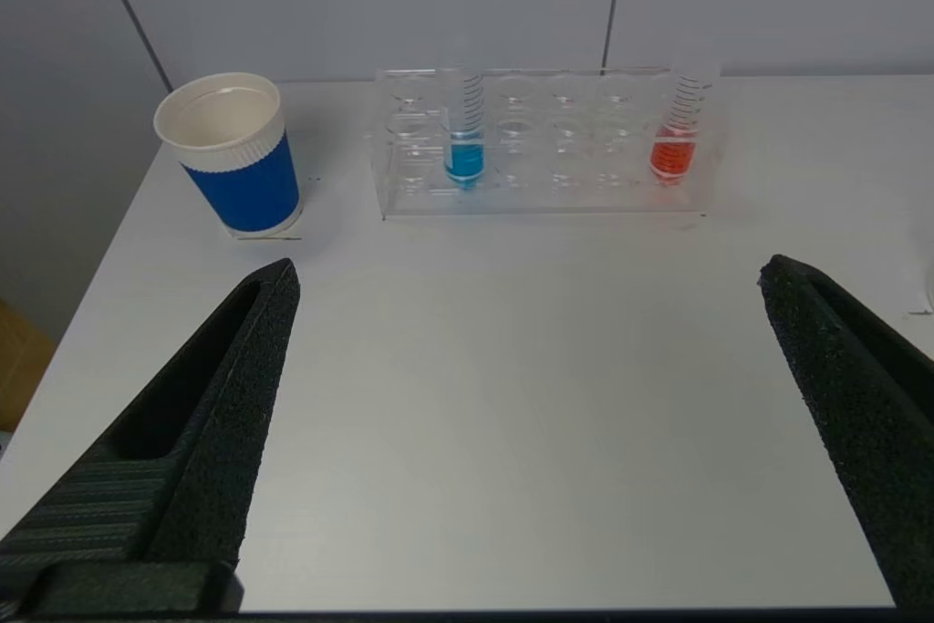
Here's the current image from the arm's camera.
Give me a length estimate for the blue-and-white paper cup. (in cm) A rough figure will do. Return JSON.
=> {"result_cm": 11}
Width of the blue-and-white paper cup please. (in cm) A rough figure will do. Return JSON.
=> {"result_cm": 7}
I'd like the distance from the camera to the blue-and-white paper cup. (in cm) A rough figure will do. Return JSON.
=> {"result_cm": 41}
